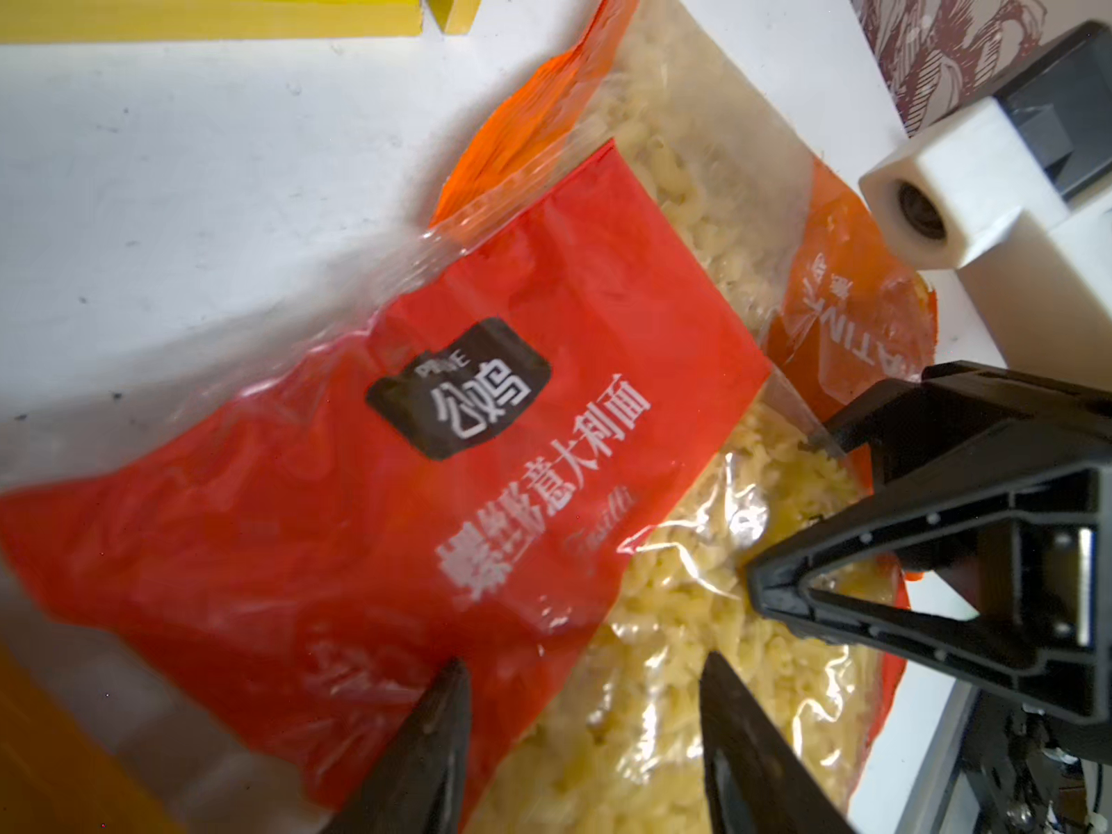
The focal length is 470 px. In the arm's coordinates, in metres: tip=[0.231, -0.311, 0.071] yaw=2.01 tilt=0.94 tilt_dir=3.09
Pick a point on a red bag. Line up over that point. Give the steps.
Red bag: at (435, 409)
Spot straight below the gripper: (544, 660)
Gap right in the image ≈ -0.029 m
Gap up in the image ≈ 0.053 m
Image right, in the arm's axes = (cos(yaw), sin(yaw)) = (cos(2.01), sin(2.01)) = (-0.425, 0.905)
Image up, in the arm's axes = (-sin(yaw), cos(yaw)) = (-0.905, -0.425)
Move = gap right * image right + gap up * image up = -0.029 * (-0.425, 0.905) + 0.053 * (-0.905, -0.425) = (-0.036, -0.049) m
New position = tip + move = (0.231, -0.311) + (-0.036, -0.049) = (0.195, -0.360) m
Distance to move = sqrt((-0.036)^2 + (-0.049)^2) = 0.061 m
Lined up to begin with (within 0.02 m)? 0.061 >= 0.02, so no
